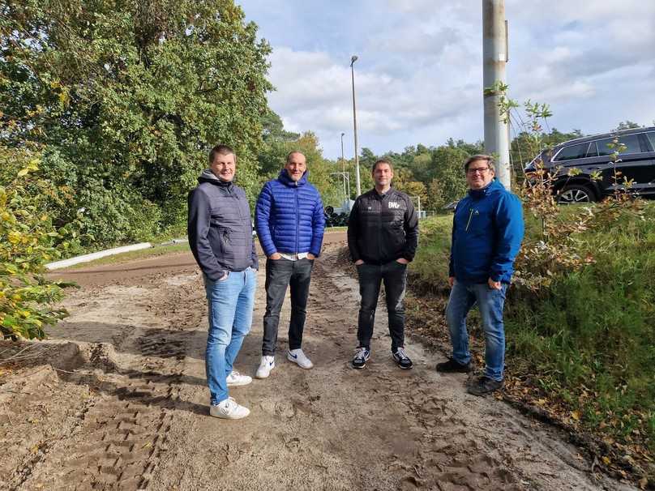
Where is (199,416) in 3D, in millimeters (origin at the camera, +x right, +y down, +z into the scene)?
(-1001, 1344, 3040)

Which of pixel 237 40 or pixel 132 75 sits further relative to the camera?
pixel 237 40

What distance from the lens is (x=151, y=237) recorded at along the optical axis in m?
18.3

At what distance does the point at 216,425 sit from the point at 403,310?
2.06 metres

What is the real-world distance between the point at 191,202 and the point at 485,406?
2862 millimetres

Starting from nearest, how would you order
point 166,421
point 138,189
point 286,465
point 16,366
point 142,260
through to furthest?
point 286,465, point 166,421, point 16,366, point 142,260, point 138,189

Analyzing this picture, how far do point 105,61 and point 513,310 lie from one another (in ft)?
53.6

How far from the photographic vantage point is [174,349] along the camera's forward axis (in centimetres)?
452

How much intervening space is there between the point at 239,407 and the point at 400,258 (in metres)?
2.00

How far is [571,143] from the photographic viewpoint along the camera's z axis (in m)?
7.52

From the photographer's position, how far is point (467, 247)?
3.43 meters

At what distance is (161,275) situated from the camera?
9.23 m

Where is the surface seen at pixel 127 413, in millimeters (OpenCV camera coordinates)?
(-1592, 1340, 3088)

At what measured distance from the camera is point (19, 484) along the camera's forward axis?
230 cm

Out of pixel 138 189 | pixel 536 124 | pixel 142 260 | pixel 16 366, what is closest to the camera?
pixel 16 366

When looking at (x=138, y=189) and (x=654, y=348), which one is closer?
(x=654, y=348)

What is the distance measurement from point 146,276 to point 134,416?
267 inches

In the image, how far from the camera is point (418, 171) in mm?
66646

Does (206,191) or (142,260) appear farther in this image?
(142,260)

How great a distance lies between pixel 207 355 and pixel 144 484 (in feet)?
3.00

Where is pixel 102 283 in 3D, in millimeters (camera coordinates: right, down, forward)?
(-4876, 835, 8400)

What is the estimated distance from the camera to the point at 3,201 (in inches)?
106

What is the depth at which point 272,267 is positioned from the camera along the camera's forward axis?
148 inches
